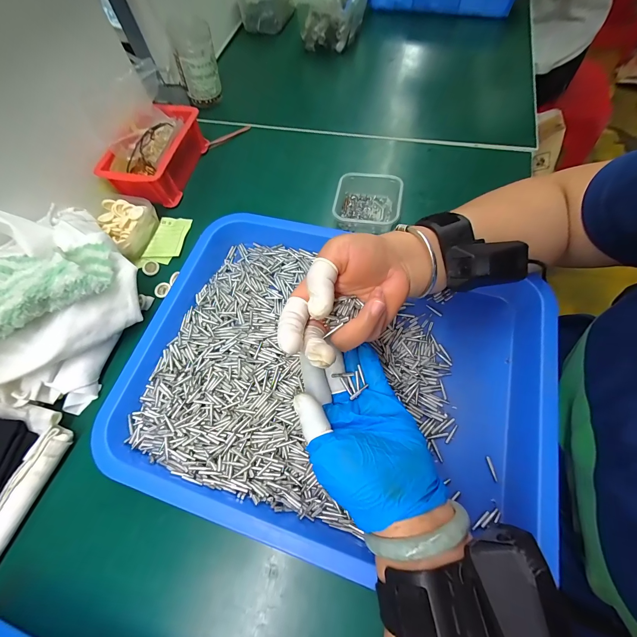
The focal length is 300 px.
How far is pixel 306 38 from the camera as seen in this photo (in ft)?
1.832

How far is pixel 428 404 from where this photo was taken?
0.285 metres

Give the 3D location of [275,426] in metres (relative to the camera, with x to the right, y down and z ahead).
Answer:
(-0.040, 0.101, 0.280)

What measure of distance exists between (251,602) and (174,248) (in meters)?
0.375

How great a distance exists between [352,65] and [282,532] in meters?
0.827

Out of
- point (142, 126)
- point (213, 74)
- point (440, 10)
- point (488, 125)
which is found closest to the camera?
point (142, 126)

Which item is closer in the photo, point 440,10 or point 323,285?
point 323,285

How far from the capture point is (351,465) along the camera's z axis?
7.35 inches

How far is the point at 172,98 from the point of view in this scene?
516 millimetres

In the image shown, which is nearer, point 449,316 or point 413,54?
point 449,316

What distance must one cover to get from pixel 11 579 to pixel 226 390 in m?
0.228

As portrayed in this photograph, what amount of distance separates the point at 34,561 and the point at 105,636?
90 mm

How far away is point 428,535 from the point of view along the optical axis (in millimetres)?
169

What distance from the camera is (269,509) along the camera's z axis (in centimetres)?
24.5

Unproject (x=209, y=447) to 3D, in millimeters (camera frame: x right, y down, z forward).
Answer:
(-98, 116, 271)

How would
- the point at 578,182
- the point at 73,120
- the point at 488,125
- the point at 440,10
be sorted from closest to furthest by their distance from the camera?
the point at 578,182 < the point at 73,120 < the point at 440,10 < the point at 488,125

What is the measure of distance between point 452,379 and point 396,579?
177 mm

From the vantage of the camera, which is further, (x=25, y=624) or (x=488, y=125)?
(x=488, y=125)

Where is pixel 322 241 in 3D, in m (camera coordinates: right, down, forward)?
(0.004, -0.090, 0.351)

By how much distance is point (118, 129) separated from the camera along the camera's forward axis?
1.332ft

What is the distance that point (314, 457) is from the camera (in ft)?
0.641

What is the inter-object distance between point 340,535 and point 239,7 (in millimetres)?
894

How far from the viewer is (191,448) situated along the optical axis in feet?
0.884
